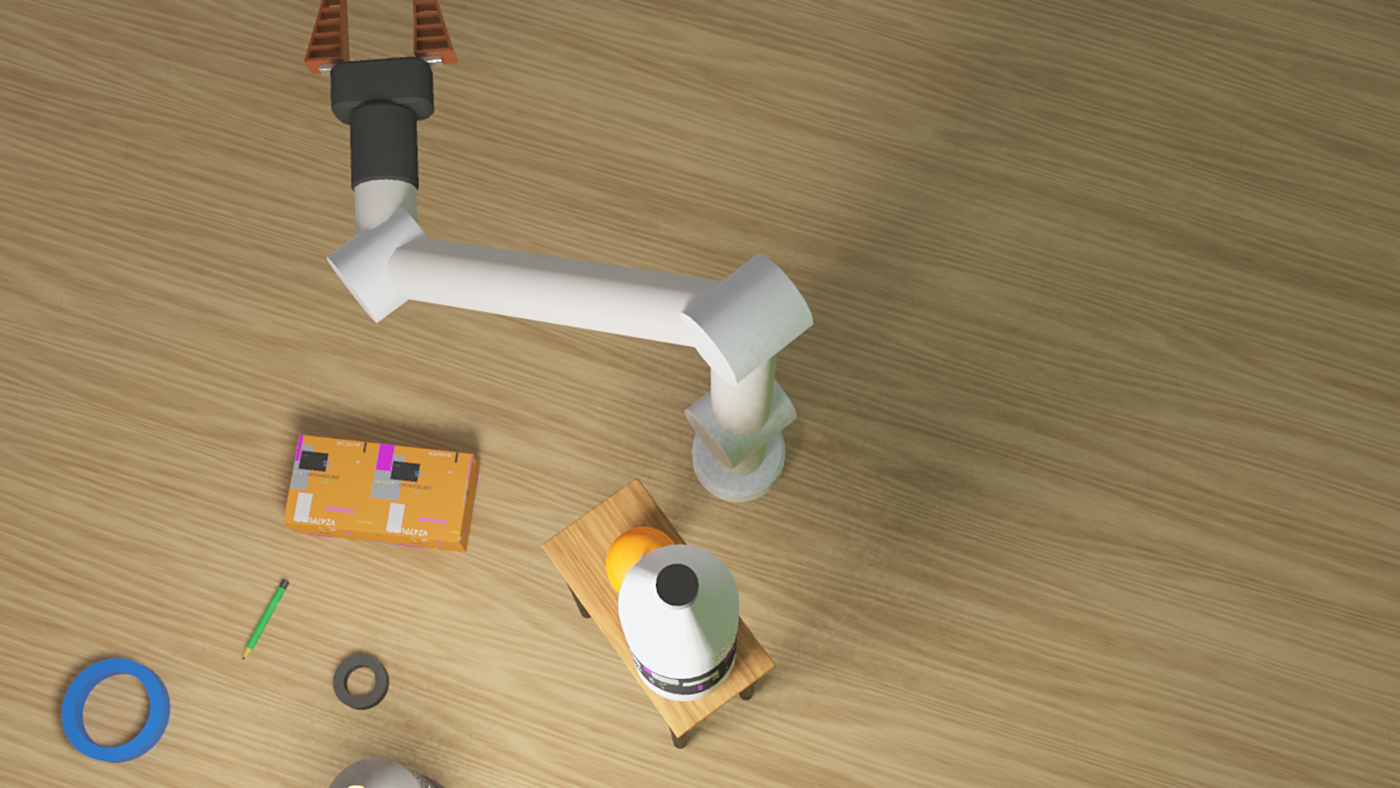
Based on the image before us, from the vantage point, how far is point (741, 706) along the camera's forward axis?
5.804 feet

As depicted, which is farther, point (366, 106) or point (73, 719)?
point (73, 719)

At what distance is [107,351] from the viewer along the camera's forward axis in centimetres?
188.1

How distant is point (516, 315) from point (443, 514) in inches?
13.62

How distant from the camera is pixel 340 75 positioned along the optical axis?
159.4 centimetres

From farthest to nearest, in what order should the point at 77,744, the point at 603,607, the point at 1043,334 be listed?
the point at 1043,334 → the point at 77,744 → the point at 603,607

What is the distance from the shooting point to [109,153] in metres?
1.95

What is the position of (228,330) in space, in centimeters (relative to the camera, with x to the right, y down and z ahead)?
(-50.9, -6.9, 188.6)

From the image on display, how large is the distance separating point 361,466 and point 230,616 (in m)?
0.21

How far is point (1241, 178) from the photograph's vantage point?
1.93 metres

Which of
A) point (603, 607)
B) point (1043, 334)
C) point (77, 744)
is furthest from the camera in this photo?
point (1043, 334)

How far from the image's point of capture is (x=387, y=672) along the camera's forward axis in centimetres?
178.0

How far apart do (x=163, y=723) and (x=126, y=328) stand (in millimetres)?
431

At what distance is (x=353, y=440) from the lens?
5.886 feet

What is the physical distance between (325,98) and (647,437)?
538 millimetres

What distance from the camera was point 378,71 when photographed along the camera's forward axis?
1592mm

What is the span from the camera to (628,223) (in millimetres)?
1918

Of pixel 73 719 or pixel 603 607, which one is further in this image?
pixel 73 719

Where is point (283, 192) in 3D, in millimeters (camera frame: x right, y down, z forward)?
(-461, -223, 1931)

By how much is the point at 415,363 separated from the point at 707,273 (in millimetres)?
330

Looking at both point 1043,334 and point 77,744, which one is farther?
point 1043,334

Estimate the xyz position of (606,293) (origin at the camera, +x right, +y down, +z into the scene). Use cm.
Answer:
(-7.7, -8.3, 143.6)

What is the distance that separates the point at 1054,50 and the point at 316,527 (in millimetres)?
968
